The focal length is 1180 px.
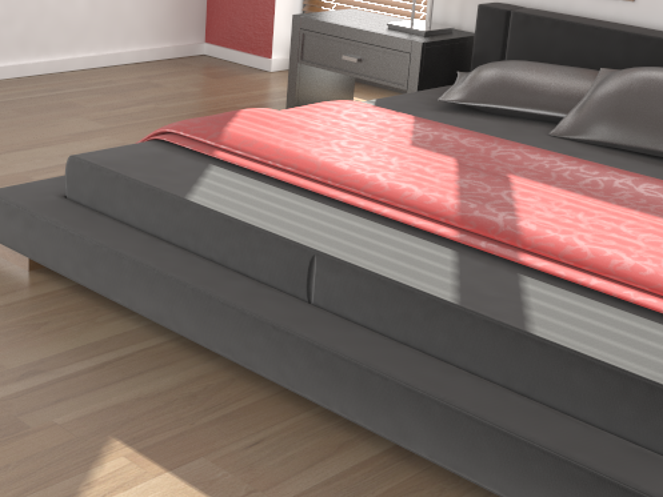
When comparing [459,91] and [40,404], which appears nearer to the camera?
[40,404]

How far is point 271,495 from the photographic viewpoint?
226 centimetres

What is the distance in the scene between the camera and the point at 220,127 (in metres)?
3.38

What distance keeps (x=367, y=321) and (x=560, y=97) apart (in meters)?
1.68

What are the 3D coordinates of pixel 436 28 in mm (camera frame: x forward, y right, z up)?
(4832, 430, 900)

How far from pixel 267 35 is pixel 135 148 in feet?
9.01

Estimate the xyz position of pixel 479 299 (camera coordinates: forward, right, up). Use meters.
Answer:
(2.45, 0.30, -0.10)

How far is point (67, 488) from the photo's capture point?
87.1 inches

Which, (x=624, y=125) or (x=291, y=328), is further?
(x=624, y=125)

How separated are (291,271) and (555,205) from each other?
2.29 feet

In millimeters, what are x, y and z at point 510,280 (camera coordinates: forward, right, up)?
(2563, 381, -67)

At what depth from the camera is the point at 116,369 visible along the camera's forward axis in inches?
106

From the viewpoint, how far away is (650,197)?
313 centimetres

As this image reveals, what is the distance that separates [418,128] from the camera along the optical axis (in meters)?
3.63

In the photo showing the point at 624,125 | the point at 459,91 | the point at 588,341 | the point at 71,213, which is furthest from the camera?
the point at 459,91

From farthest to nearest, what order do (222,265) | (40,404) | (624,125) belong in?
1. (624,125)
2. (222,265)
3. (40,404)

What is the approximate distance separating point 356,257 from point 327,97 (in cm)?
277

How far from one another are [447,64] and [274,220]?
217 centimetres

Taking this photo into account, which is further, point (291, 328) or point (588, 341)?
point (291, 328)

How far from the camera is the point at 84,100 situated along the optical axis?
16.6 ft

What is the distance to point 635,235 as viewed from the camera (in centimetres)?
276

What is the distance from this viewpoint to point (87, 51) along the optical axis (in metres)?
5.66

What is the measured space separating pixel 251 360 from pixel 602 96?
5.65ft
